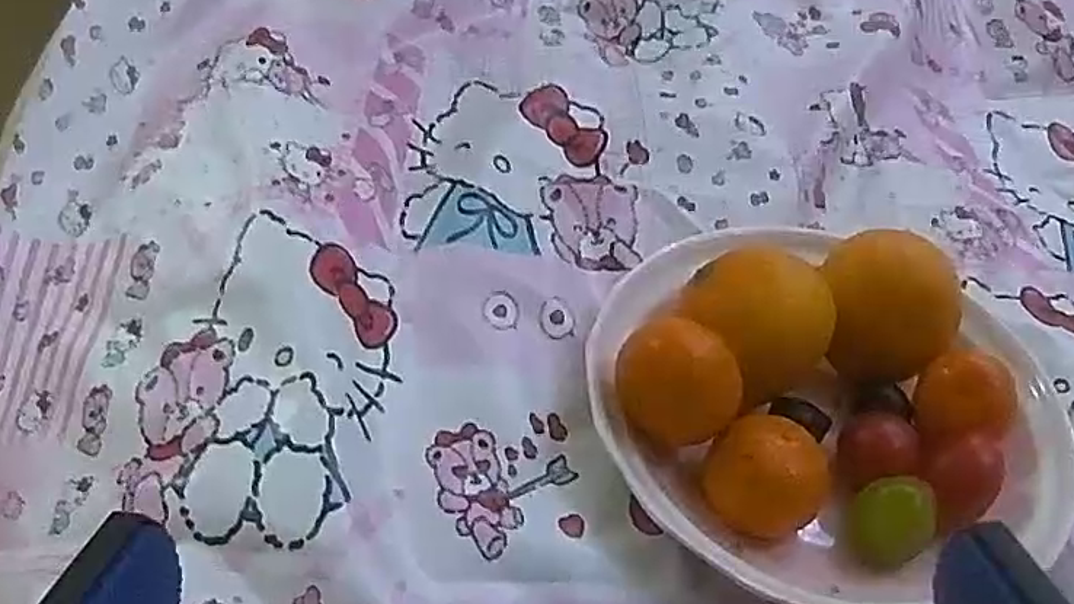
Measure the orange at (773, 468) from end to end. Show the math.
Physical size ≈ 4.0 cm
Opposite edges: (729, 524), (804, 431)
Size in pixels = √((804 − 729)² + (524 − 431)²) = 119 px
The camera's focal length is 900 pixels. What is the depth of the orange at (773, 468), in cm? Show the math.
Depth = focal length × physical size ÷ size in pixels = 900 × 4.0 ÷ 119 = 30.3 cm
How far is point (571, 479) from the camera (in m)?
0.298
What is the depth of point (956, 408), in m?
0.314
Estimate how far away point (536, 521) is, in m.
0.281
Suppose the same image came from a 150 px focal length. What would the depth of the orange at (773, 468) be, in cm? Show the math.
Depth = focal length × physical size ÷ size in pixels = 150 × 4.0 ÷ 119 = 5.0 cm
